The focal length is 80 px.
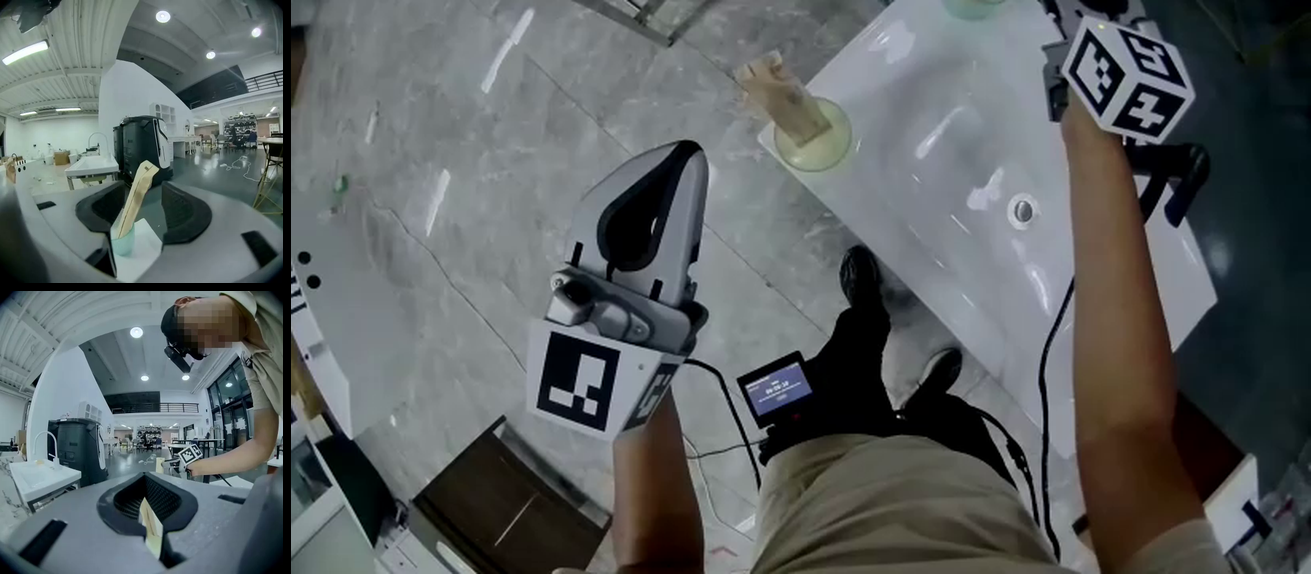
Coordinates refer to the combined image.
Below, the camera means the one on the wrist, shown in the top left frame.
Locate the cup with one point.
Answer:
(122, 241)

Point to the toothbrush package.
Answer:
(134,193)

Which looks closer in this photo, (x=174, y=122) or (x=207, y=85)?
(x=174, y=122)

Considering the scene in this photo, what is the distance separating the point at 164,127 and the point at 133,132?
560 millimetres

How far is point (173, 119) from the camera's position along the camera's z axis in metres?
2.966

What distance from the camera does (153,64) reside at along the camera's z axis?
183.82 inches

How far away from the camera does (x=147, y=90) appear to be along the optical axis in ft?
8.913

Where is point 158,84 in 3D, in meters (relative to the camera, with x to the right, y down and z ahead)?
(0.685, -2.303, 2.968)

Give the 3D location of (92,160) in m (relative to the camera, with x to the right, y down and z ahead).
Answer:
(-0.655, 0.249, 1.013)

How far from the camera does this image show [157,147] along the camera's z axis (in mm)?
1203

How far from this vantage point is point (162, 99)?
9.834 feet

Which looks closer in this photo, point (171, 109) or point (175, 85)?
point (171, 109)

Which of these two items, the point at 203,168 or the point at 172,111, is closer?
the point at 203,168

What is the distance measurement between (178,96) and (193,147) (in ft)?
19.002

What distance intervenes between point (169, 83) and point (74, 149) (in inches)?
353.85

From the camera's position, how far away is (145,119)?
44.33 inches

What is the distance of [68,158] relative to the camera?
11.722 feet

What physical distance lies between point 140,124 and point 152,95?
2.288m

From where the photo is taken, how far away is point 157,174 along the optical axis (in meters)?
1.181
